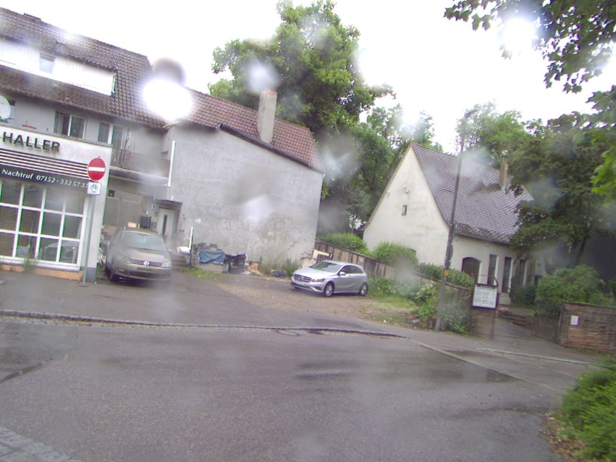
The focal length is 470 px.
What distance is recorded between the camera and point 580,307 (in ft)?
66.1

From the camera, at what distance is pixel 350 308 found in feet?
58.1

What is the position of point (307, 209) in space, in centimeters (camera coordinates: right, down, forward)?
(-8, -123, 2807)

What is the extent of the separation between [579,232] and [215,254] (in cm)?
2000

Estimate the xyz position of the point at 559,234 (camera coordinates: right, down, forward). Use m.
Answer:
(15.33, 0.27, 29.49)

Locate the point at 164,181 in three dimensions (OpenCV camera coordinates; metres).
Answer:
(-7.38, -2.44, 23.95)

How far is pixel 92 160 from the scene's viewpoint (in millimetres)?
11915

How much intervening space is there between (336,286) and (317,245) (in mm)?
12435

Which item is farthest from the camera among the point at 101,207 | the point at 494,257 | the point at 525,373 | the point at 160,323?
the point at 494,257

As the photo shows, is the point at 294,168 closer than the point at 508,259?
Yes

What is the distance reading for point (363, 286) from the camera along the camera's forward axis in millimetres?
21554

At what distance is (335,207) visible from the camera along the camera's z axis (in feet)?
168

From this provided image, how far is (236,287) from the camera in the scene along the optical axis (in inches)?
718

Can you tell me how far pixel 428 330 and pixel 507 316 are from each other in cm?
969

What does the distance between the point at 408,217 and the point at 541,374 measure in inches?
899

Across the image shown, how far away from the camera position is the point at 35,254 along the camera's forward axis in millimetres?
12261

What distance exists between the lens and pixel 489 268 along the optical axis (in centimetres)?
3162

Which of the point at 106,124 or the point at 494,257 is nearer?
the point at 106,124

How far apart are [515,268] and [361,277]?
54.1ft

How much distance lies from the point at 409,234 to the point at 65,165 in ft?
80.0

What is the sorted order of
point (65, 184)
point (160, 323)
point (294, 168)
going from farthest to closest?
1. point (294, 168)
2. point (65, 184)
3. point (160, 323)

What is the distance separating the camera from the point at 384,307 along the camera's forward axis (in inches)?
734

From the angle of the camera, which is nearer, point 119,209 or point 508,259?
point 119,209
